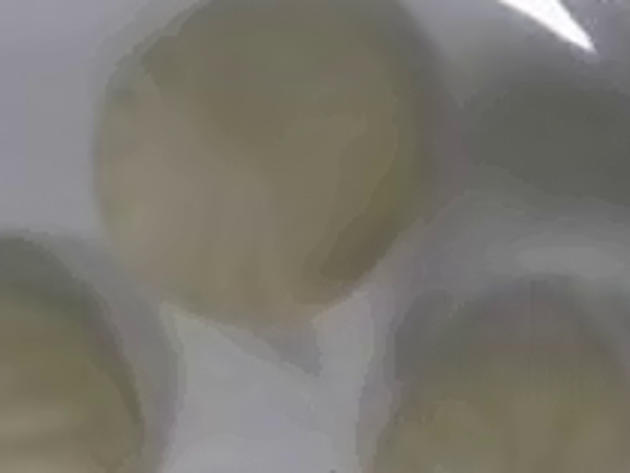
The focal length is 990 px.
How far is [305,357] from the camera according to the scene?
0.262 metres

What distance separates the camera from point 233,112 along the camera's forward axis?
261mm

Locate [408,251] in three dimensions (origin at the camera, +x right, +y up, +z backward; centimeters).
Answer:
(2.5, -0.4, -25.9)

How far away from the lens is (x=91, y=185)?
0.866ft

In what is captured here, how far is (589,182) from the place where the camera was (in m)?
0.253

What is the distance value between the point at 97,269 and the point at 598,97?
137mm

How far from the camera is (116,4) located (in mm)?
260

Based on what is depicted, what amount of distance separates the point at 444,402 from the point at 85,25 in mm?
132

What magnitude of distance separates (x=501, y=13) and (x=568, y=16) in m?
0.018

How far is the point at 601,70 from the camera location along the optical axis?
25.3cm

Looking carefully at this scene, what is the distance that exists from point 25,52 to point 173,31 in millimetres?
36

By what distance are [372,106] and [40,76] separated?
83 mm

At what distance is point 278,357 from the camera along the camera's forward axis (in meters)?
0.262

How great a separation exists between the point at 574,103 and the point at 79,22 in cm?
12.7

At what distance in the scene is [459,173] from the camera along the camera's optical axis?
256 mm

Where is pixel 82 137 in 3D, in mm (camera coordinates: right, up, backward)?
(-57, 25, -264)

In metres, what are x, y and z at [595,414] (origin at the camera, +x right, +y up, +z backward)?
(0.075, -0.048, -0.255)

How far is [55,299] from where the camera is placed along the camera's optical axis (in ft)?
0.868
